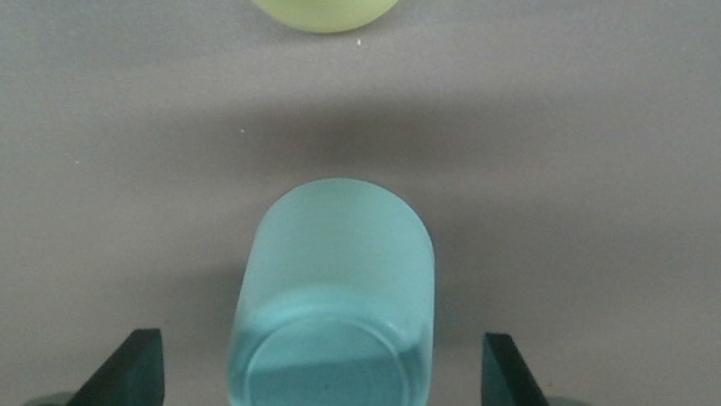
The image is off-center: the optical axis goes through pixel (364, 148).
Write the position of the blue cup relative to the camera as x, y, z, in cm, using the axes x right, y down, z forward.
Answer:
(-0.9, 5.3, 14.2)
